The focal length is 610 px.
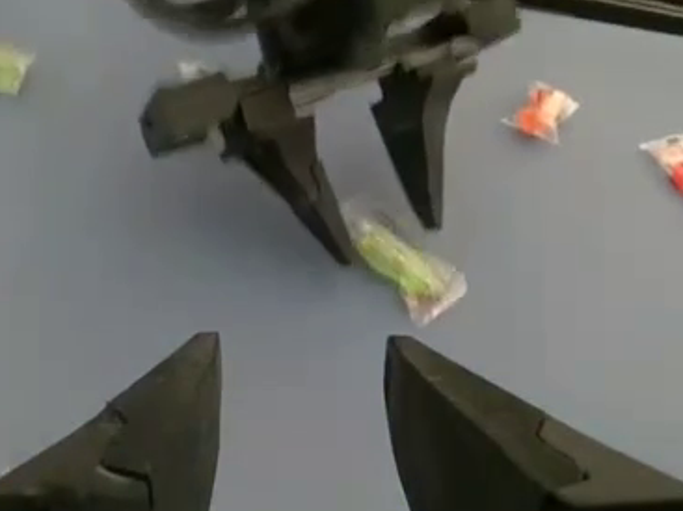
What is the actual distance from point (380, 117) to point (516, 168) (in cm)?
11.4

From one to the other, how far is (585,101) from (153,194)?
325mm

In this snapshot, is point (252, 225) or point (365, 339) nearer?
point (365, 339)

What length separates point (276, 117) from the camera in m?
0.250

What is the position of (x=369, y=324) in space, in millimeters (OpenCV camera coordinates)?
(12, 31, 280)

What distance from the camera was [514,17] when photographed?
29.5cm

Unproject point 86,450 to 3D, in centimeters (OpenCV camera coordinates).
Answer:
(-2.7, 2.1, 6.0)

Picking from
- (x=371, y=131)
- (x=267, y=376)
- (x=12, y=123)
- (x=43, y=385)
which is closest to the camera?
(x=43, y=385)

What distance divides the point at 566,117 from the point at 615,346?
7.39 inches

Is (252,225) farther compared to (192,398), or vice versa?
(252,225)

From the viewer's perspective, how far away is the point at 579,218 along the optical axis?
1.223ft

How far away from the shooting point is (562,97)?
0.439 meters

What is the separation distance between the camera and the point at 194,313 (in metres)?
0.257

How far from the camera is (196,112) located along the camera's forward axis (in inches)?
9.11

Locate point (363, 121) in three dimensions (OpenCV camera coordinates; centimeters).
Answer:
(1.3, -8.2, 37.7)

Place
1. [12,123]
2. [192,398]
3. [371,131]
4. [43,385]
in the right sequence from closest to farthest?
[192,398] → [43,385] → [12,123] → [371,131]

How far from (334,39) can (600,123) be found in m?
0.268

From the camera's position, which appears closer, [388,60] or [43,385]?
[43,385]

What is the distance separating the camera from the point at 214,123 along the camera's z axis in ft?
0.774

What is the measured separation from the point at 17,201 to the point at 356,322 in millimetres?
169

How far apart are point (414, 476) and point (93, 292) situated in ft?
0.643

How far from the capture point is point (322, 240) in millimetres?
281

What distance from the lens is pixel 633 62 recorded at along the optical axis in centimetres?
51.8
